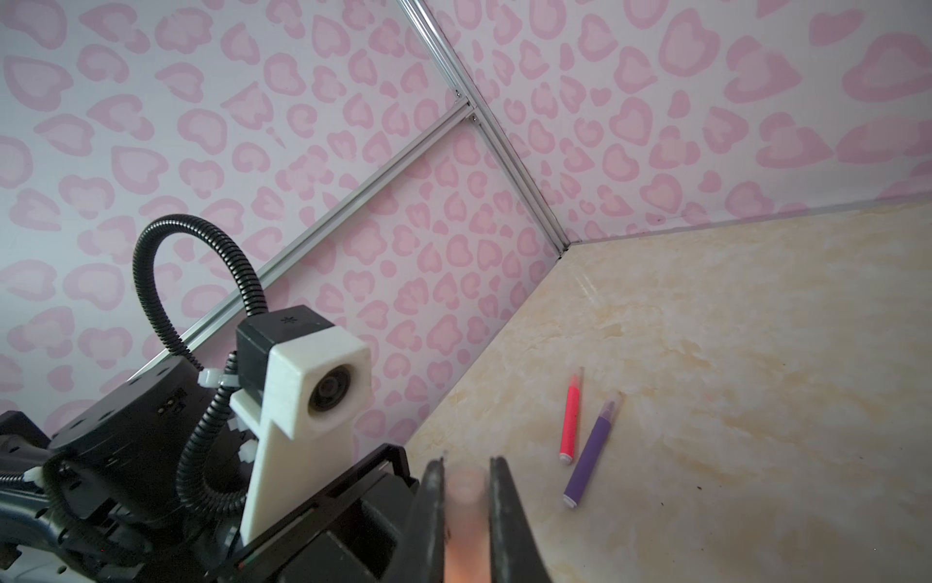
### From the camera's perspective, if the gripper moves sideways to knock the pen cap seen at (x=609, y=409) aside, is the gripper side closest to the pen cap seen at (x=609, y=409) its right or left?
Right.

### In which direction, right or left, would the pen cap seen at (x=609, y=409) travel across the frame if it were taken away from the middle?
Right.

